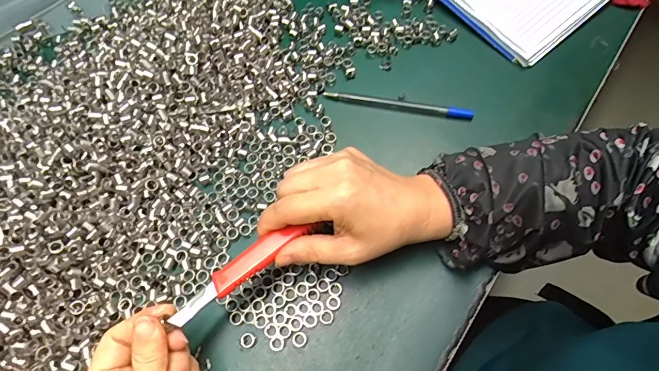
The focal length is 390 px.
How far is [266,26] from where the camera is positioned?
1.367 feet

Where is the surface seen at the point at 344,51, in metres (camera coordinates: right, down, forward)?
(0.016, -0.137, 0.404)

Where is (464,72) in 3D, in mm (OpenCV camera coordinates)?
(135, -113, 394)

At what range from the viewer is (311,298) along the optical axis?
307mm

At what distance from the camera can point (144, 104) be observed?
347mm

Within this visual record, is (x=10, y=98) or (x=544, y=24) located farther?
(x=544, y=24)

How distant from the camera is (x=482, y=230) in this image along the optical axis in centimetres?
26.7

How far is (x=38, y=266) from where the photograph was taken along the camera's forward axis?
30.2 cm

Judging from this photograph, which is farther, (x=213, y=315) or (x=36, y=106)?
(x=36, y=106)

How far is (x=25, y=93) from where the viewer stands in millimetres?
392

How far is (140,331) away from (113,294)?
0.100 meters

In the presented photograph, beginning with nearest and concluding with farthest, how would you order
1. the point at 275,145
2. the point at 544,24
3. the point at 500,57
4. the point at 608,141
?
the point at 608,141
the point at 275,145
the point at 500,57
the point at 544,24

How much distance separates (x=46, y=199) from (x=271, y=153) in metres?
0.182

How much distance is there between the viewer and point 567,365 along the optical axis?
24.9cm

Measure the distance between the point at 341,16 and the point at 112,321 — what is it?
359 mm

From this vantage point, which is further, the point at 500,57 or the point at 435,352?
the point at 500,57

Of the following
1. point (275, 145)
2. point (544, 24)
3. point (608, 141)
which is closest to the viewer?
point (608, 141)

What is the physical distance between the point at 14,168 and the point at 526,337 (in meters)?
0.517

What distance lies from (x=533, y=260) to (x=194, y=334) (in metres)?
0.276

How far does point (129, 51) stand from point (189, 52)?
5.7 centimetres

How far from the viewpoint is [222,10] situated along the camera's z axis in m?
0.401

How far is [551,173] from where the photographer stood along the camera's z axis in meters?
0.280

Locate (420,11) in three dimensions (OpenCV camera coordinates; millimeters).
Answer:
(98, -188, 426)
